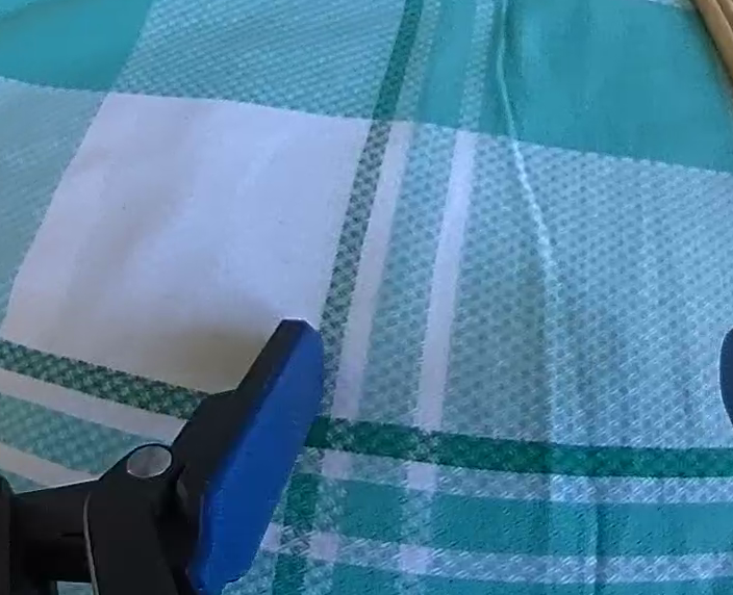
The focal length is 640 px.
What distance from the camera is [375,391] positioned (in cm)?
12.9

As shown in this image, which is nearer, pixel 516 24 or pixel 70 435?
pixel 70 435

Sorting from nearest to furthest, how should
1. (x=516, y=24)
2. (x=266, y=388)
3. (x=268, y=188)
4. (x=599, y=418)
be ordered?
(x=266, y=388)
(x=599, y=418)
(x=268, y=188)
(x=516, y=24)

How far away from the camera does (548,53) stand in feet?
0.551

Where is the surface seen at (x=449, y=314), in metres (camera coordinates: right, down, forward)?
(0.017, 0.004, 0.135)

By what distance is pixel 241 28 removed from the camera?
0.574 ft

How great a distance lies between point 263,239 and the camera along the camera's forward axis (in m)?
0.145

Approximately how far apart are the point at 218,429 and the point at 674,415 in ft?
0.296

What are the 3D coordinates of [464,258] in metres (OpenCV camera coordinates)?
(0.022, -0.009, 0.141)

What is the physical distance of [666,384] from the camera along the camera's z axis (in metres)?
0.126

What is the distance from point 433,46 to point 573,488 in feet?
0.400

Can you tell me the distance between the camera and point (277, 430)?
0.334ft

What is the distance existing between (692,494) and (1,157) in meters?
0.187

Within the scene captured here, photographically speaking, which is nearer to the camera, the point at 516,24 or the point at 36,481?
the point at 36,481

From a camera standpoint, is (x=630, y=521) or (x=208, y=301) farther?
(x=208, y=301)

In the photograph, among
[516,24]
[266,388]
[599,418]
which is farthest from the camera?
[516,24]

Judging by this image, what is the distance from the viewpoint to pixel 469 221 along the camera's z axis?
145 millimetres

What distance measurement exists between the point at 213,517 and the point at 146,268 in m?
0.078

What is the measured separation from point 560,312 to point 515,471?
1.45 inches

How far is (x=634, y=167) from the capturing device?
0.150 metres

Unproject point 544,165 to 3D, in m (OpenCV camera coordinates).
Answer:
(0.044, -0.032, 0.152)

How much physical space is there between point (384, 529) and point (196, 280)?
66 millimetres

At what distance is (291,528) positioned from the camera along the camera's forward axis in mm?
117
